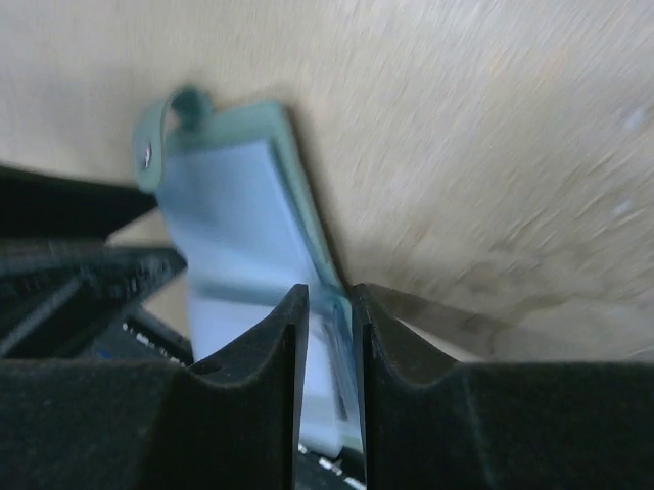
Q: Check the photo: how much farther is the surface at <458, 266> than the surface at <506, 411>? Measure in millimeters. No need to be exact. Return JSON.
A: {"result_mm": 92}
Q: Give me the depth of the surface at <475, 173>. Measure in millimeters. No need to be exact. Return JSON.
A: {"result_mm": 108}
Q: camera distance: the surface at <324, 447> less than the surface at <482, 228>? Return JSON.
A: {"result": false}
Q: Give the depth of the surface at <588, 350> relative to the camera. Measure in millimeters. No need to be exact. Return JSON.
A: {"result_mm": 113}
Q: The surface at <206, 280> — depth? Measure in millimeters. No need to be exact. Return JSON.
A: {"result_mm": 196}
Q: how far between the surface at <588, 350> and the surface at <482, 228>
Measure in millimeters. No need to be exact. Return JSON.
A: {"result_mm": 46}
Q: How far does the surface at <324, 447> sit from the surface at <475, 173>? Measure in millimeters. No need to be exact. Return JSON.
A: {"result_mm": 168}
